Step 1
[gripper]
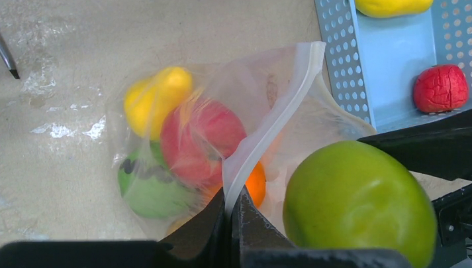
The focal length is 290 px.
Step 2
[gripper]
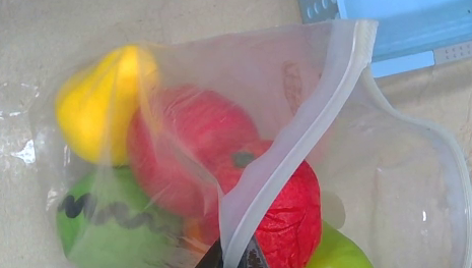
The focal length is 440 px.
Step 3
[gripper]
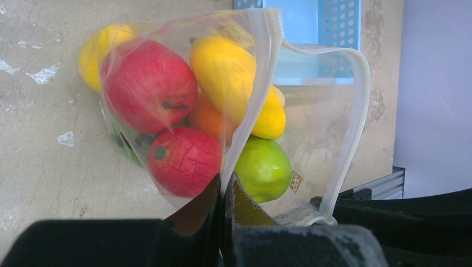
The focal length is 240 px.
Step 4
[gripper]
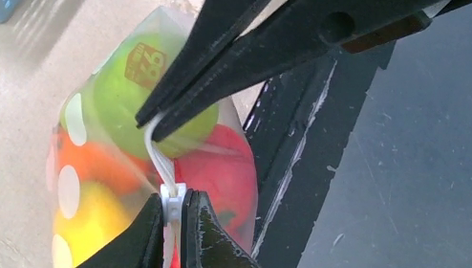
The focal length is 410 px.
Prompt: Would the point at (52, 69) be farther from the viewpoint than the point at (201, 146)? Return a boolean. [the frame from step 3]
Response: True

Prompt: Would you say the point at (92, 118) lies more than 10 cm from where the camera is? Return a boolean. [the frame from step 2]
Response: True

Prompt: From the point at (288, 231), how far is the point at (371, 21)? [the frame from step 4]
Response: About 35.2 cm apart.

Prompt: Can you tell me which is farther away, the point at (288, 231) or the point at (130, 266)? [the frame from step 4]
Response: The point at (288, 231) is farther.

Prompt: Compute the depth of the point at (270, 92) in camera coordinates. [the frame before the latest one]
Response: The point at (270, 92) sits about 22.1 cm away.

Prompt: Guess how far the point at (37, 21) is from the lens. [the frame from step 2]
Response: Looks like 32.4 cm.

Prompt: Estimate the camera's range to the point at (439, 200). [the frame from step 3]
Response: That's 17.0 cm.

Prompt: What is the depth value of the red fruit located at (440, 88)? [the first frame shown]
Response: Somewhere near 37.0 cm.

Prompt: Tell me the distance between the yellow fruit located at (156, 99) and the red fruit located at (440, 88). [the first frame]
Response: Roughly 36.5 cm.

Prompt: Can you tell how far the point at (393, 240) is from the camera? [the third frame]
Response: The point at (393, 240) sits about 19.1 cm away.

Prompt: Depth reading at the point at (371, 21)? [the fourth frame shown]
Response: 9.7 cm or so.

